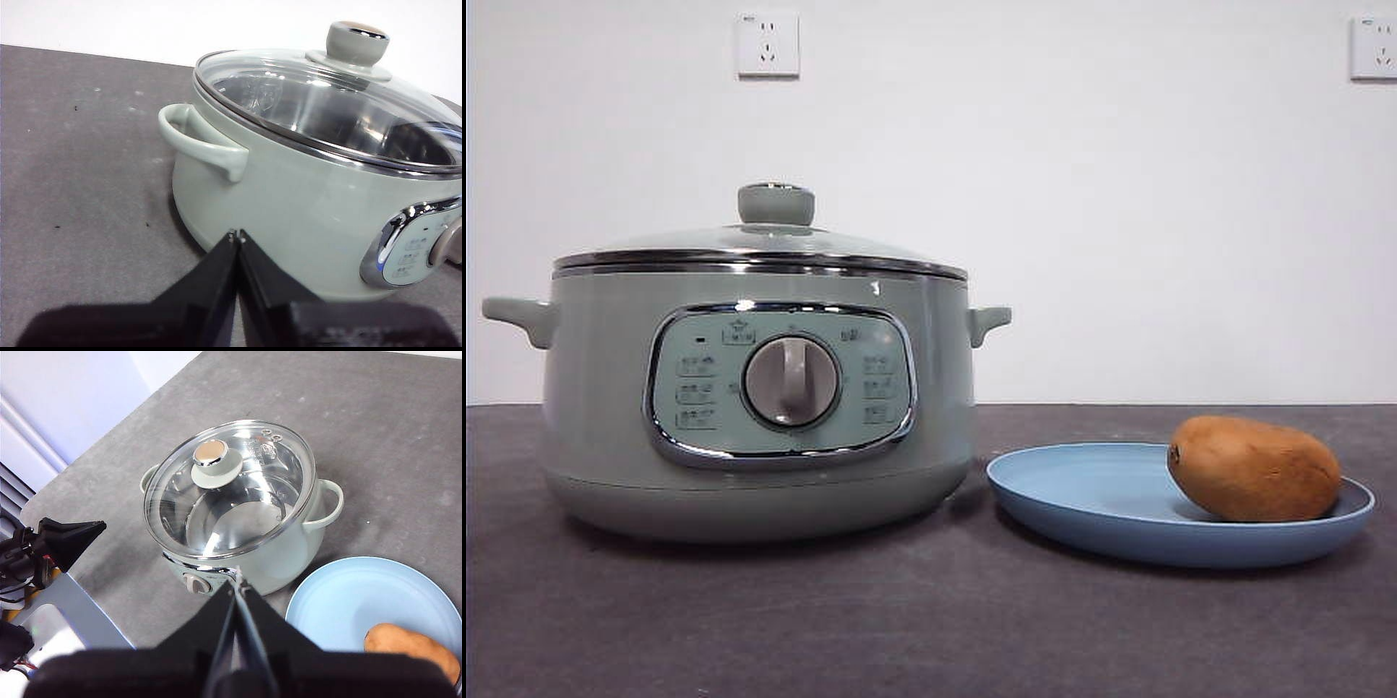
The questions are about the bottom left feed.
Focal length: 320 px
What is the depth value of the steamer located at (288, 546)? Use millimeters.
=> roughly 394 millimeters
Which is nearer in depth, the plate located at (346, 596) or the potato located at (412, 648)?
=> the potato
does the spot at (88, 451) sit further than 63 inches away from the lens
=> no
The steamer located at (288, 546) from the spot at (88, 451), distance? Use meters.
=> roughly 0.660 meters
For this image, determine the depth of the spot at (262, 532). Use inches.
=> roughly 19.5 inches
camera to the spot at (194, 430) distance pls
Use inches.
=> roughly 29.8 inches
